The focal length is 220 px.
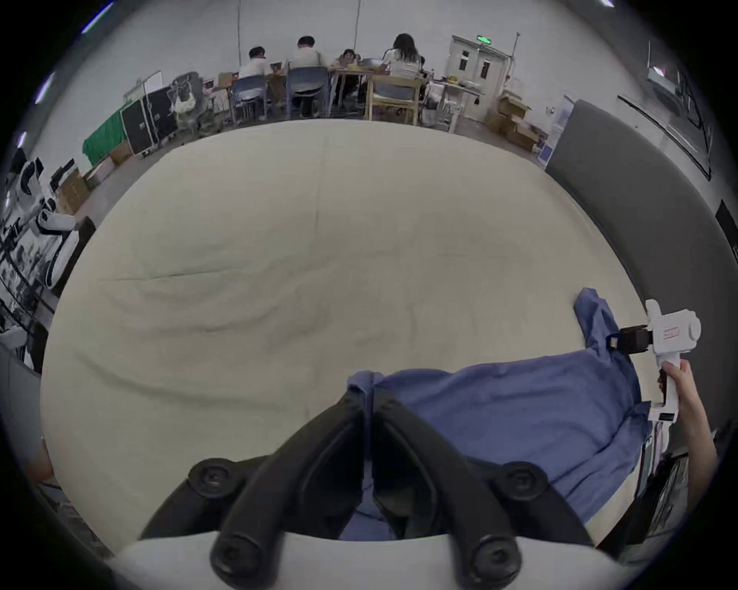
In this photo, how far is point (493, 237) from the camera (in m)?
0.364

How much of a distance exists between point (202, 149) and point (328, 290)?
907mm

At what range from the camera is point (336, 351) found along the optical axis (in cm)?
22.9

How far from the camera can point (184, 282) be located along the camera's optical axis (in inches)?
9.93

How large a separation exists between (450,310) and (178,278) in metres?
0.404

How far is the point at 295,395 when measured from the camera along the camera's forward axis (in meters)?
0.199

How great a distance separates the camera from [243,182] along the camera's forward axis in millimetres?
403

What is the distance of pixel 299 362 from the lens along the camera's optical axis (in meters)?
0.218

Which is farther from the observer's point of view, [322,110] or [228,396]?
[322,110]

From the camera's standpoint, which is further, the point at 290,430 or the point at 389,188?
the point at 389,188

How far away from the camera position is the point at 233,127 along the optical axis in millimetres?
2305

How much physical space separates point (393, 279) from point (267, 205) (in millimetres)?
273

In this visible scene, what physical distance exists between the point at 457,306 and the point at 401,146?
56.2 cm

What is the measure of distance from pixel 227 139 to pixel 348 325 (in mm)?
952

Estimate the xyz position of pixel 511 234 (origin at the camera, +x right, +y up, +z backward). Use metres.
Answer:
(0.294, 0.128, -0.380)

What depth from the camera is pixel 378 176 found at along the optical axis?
438 millimetres

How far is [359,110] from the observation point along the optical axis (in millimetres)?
2709

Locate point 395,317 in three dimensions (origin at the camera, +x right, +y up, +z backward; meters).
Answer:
(0.031, -0.026, -0.257)

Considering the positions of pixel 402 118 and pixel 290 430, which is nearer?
pixel 290 430

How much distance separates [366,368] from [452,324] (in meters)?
0.121

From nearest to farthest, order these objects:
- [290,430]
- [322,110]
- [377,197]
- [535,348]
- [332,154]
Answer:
[290,430] → [535,348] → [377,197] → [332,154] → [322,110]

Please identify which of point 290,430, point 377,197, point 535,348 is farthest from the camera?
point 377,197

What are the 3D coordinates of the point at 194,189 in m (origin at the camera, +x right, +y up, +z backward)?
(-0.443, 0.271, -0.394)
